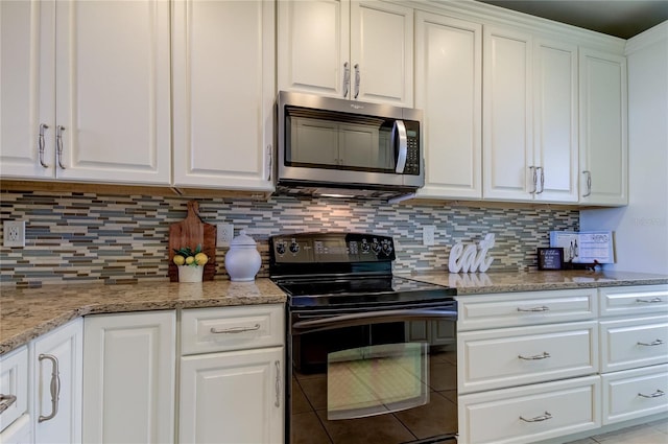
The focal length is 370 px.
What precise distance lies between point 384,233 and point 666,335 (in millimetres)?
1735

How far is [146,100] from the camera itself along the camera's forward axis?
62.6 inches

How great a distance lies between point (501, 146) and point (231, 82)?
157 cm

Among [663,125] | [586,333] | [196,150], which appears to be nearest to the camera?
[196,150]

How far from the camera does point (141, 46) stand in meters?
1.58

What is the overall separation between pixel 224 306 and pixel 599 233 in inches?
101

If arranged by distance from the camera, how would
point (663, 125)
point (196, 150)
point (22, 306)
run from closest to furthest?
point (22, 306), point (196, 150), point (663, 125)

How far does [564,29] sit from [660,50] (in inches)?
25.1

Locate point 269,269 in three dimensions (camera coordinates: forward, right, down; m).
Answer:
(2.02, -0.35, 0.26)

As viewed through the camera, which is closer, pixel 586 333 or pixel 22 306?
pixel 22 306

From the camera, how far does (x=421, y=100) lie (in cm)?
201

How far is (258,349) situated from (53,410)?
2.12ft

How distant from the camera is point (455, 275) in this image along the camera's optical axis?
2252 millimetres

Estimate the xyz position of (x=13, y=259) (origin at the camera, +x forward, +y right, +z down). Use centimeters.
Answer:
(167, -146, 17)

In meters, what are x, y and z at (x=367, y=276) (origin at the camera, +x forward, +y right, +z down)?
(2.14, 0.20, 0.32)

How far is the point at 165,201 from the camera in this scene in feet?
6.22

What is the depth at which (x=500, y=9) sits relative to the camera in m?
2.14

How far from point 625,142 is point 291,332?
2598mm

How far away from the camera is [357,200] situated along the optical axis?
2227 millimetres

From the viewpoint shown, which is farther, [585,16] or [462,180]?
[585,16]

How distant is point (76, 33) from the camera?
150cm

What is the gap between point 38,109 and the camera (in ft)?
4.72

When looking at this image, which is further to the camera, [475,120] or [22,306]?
[475,120]
